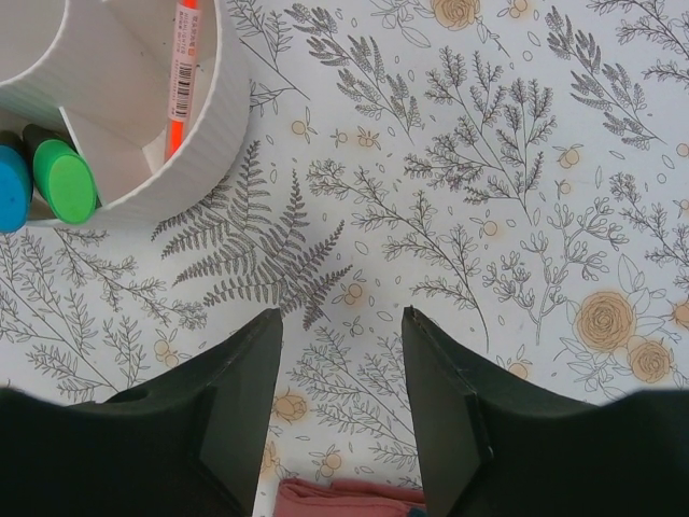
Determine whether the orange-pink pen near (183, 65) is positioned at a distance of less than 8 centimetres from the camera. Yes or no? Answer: no
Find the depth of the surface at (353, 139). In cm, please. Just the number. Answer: 26.0
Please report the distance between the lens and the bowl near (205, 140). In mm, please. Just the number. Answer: 176
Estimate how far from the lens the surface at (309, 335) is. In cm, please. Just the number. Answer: 26.3
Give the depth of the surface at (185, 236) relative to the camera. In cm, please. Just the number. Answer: 25.9
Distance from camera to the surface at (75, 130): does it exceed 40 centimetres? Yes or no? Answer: no
